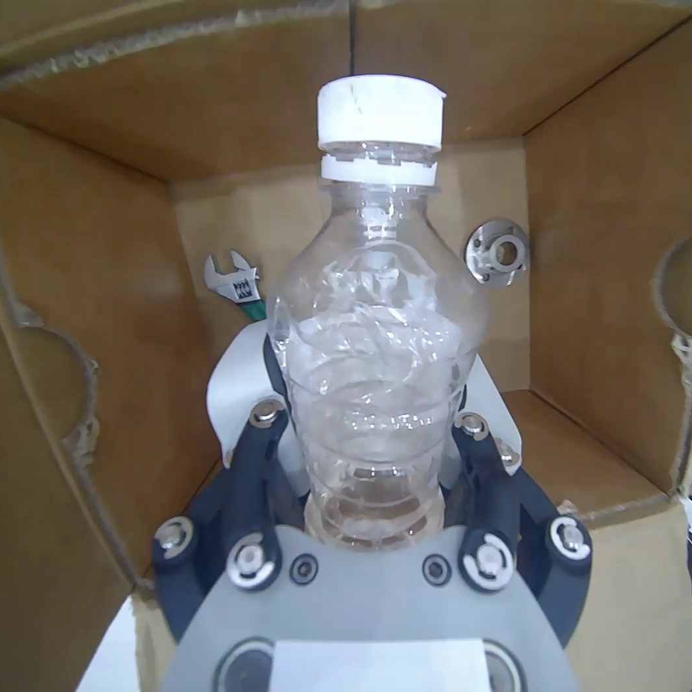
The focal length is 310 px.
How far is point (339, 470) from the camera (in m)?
0.097
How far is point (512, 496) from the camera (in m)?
0.076
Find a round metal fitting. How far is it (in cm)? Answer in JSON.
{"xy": [497, 253], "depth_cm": 26.9}
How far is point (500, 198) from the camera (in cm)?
26.1
